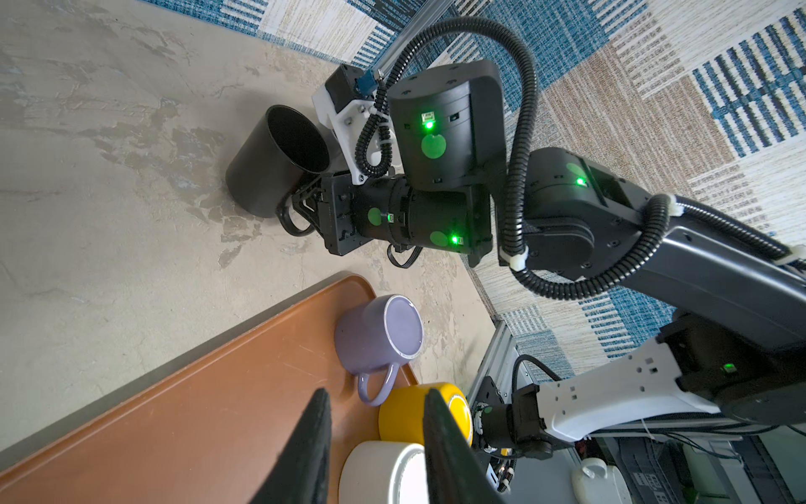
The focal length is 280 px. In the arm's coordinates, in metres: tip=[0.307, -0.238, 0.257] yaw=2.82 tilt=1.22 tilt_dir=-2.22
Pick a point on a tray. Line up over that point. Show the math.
Tray: pixel (191, 442)
Where the gripper would land: (191, 443)
Gap right in the image ≈ 0.000 m
Gap up in the image ≈ 0.001 m
Image right, in the arm's axes = (cos(yaw), sin(yaw)) = (cos(2.82), sin(2.82)) = (-0.949, 0.316)
Image up, in the arm's axes = (-sin(yaw), cos(yaw)) = (-0.316, -0.949)
Move = gap right × image right + gap up × image up = 0.000 × (-0.949, 0.316) + 0.001 × (-0.316, -0.949) = (0.000, -0.001) m
New position = tip + move = (0.307, -0.238) + (0.000, -0.001) = (0.307, -0.239) m
Distance to move = √(0.000² + (-0.001)²) = 0.001 m
Already lined up (within 0.02 m)? 0.001 < 0.02, so yes
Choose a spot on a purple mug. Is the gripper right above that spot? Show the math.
Purple mug: pixel (379, 331)
Where the gripper would land: (191, 443)
Gap right in the image ≈ 0.138 m
Gap up in the image ≈ 0.101 m
Image right, in the arm's axes = (cos(yaw), sin(yaw)) = (cos(2.82), sin(2.82)) = (-0.949, 0.316)
Image up, in the arm's axes = (-sin(yaw), cos(yaw)) = (-0.316, -0.949)
Move = gap right × image right + gap up × image up = 0.138 × (-0.949, 0.316) + 0.101 × (-0.316, -0.949) = (-0.163, -0.052) m
New position = tip + move = (0.307, -0.238) + (-0.163, -0.052) = (0.144, -0.290) m
Distance to move = √((-0.163)² + (-0.052)²) = 0.171 m
Lined up (within 0.02 m)? 0.171 ≥ 0.02, so no
